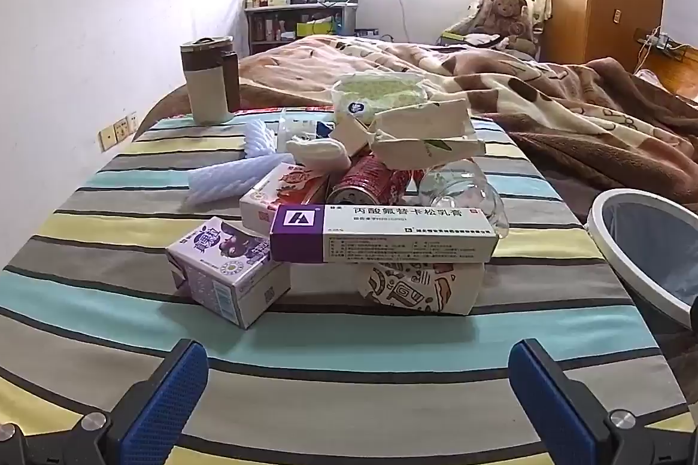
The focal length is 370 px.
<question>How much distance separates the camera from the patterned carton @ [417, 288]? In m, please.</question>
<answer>About 0.221 m</answer>
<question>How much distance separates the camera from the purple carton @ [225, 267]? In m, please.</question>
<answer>About 0.206 m</answer>
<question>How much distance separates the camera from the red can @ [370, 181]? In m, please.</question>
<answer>About 0.274 m</answer>
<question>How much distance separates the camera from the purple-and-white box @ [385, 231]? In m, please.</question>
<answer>About 0.206 m</answer>
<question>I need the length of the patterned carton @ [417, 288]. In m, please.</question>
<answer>About 0.077 m</answer>
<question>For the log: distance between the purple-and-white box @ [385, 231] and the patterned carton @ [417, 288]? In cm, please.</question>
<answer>About 4.3 cm</answer>
